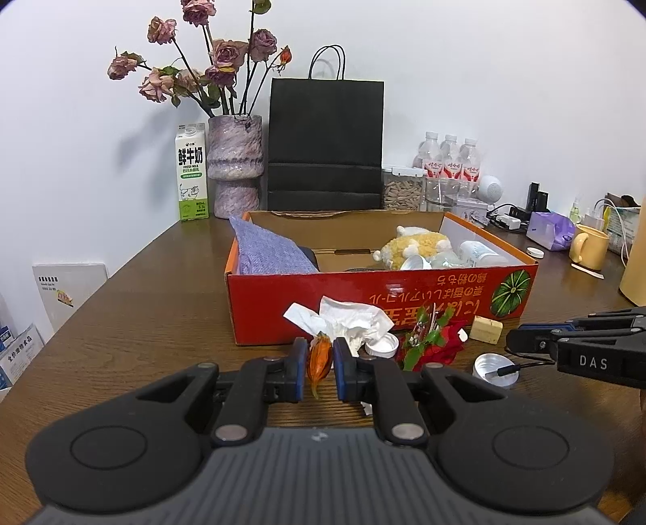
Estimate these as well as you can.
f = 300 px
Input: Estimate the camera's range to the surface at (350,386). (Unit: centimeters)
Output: About 9.5 centimeters
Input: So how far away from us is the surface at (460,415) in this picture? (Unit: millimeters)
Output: About 62 millimeters
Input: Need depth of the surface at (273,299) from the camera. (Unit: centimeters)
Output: About 24.4 centimeters
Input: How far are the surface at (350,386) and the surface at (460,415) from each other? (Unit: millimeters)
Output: About 41 millimeters
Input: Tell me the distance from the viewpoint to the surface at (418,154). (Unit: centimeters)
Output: About 73.6 centimeters
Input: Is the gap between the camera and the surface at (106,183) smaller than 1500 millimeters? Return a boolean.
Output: True
